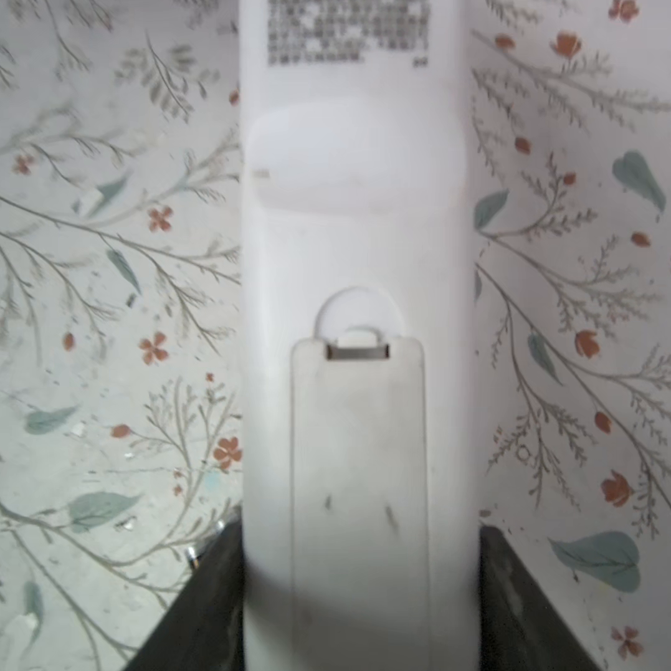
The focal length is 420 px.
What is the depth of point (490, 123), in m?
0.216
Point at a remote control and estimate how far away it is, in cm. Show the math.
Position in the image: (356, 207)
Opposite edges: (243, 322), (472, 321)
Size in the image = √((472 − 243)² + (322 − 321)²) = 229 px
Real size ≈ 4.4 cm
Depth = focal length × real size ÷ size in the image = 420 × 4.4 ÷ 229 = 8.1 cm
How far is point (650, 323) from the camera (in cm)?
18.5
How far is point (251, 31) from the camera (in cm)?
8.3
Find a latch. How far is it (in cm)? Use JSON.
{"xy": [357, 346], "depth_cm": 7.8}
